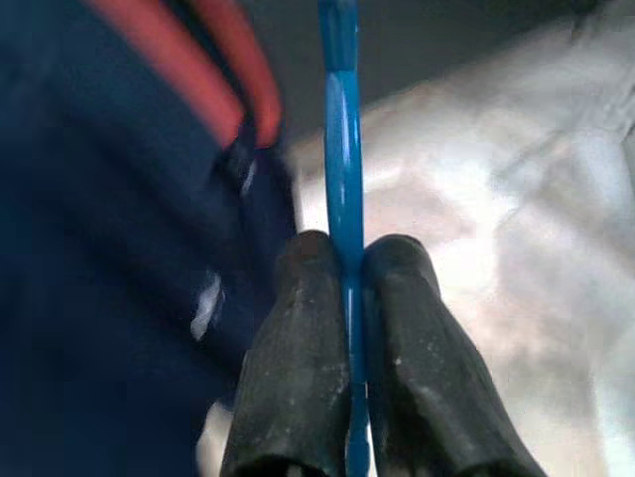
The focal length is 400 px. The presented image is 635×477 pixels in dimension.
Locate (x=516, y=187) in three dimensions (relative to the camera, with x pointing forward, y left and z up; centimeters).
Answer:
(96.2, -48.0, 12.6)

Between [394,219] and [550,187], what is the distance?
1.223ft

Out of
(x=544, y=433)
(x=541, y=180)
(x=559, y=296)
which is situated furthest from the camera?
(x=541, y=180)

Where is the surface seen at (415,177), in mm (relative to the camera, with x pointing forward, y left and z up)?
(1046, -256, 162)

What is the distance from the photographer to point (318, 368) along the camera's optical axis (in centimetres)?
6.1

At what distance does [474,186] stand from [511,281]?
0.273m

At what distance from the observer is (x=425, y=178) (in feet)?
3.398

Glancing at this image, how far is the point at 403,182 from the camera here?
1.044 m

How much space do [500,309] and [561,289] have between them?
0.423 ft

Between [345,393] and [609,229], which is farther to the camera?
[609,229]

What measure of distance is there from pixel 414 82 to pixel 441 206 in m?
0.293

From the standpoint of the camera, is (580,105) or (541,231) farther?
(580,105)

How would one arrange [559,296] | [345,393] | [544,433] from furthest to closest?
[559,296], [544,433], [345,393]

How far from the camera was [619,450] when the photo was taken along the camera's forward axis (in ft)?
2.024

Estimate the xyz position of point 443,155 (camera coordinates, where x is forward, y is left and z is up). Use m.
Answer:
(1.075, -0.338, 0.225)

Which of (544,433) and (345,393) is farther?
(544,433)

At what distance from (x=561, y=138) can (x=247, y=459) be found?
118.7 centimetres

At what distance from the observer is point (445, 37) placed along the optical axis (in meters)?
0.871

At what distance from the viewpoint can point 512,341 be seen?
2.454ft

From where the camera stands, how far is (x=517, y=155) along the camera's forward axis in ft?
3.350

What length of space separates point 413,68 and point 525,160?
37.9cm

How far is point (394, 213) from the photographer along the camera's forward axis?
3.235 feet

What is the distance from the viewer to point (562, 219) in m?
0.887
